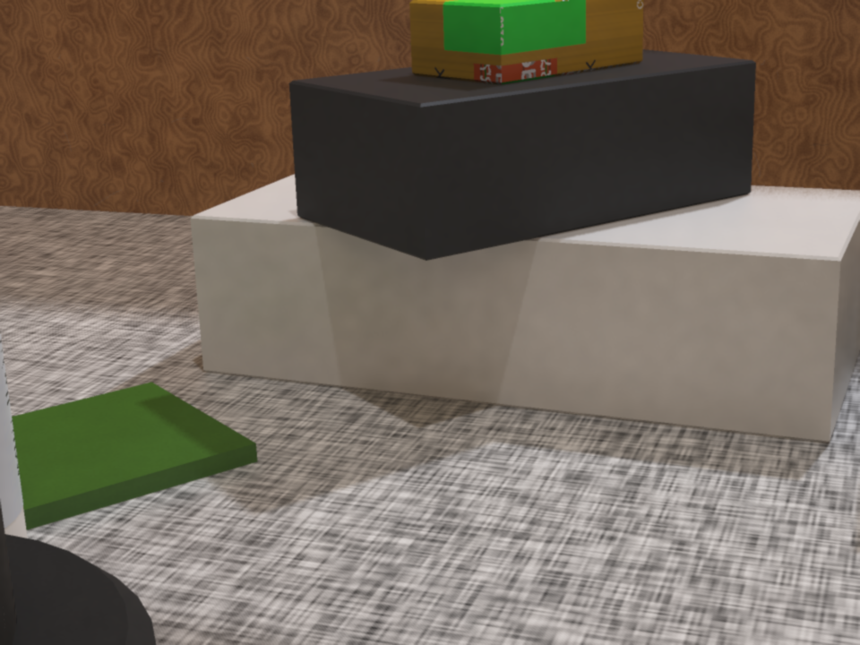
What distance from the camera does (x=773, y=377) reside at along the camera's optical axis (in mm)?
366

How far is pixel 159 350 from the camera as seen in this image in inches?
18.14

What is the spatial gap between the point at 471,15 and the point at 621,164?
61mm

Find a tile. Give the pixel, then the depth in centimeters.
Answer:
(117,451), 36.2 centimeters

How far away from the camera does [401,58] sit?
599 millimetres

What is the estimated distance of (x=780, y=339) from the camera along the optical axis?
0.362 meters

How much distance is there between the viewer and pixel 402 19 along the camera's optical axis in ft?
1.948

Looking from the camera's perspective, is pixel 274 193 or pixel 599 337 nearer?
pixel 599 337

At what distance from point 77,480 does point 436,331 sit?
0.374ft

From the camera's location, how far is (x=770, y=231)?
1.243 ft

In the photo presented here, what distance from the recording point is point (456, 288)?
0.394 m

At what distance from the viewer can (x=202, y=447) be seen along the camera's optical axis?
363 mm

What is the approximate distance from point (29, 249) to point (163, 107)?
0.318 ft

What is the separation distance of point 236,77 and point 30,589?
0.433 metres

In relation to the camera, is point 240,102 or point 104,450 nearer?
point 104,450

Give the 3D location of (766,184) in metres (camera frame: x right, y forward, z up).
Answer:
(0.139, 0.561, 0.057)

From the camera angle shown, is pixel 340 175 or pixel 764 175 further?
pixel 764 175

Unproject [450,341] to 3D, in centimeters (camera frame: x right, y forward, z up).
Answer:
(0.6, 40.0, -0.6)
